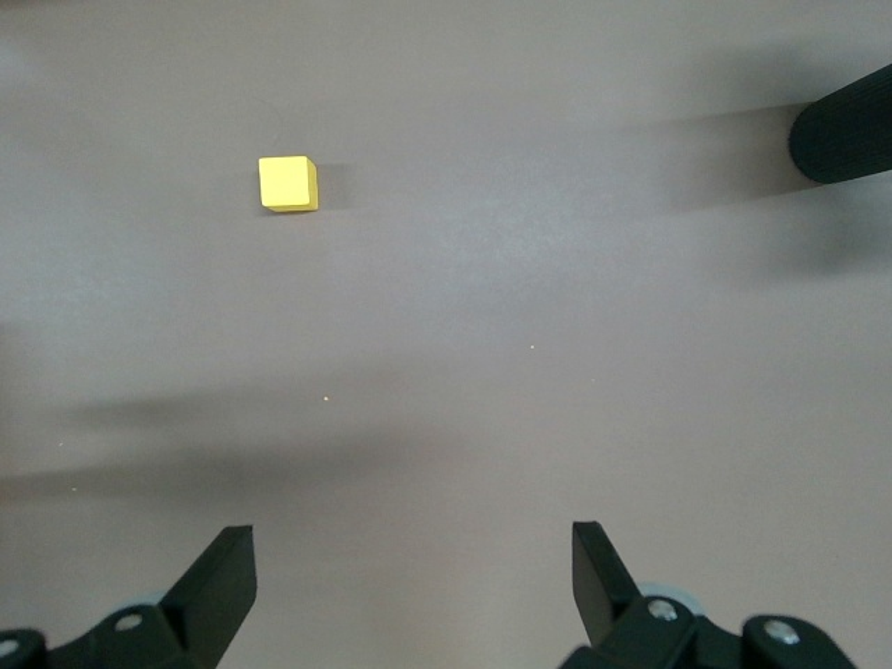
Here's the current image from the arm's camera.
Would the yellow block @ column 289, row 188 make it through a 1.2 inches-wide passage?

No

